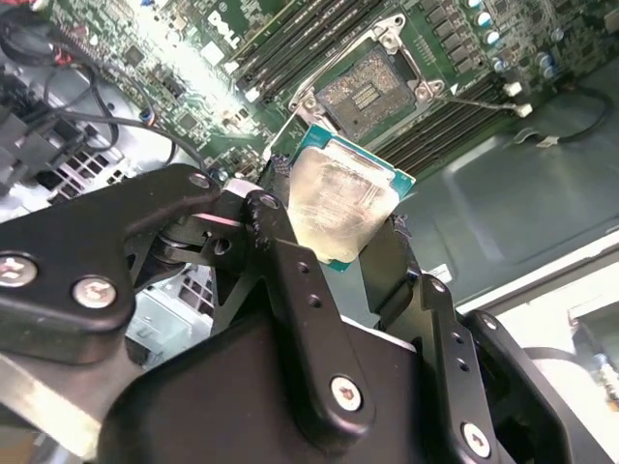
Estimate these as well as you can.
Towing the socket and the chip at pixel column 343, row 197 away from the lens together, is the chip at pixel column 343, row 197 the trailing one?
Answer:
yes
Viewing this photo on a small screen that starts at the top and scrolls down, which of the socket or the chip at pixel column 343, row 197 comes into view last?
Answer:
the chip
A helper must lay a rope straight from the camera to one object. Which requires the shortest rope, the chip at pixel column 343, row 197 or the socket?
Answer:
the chip
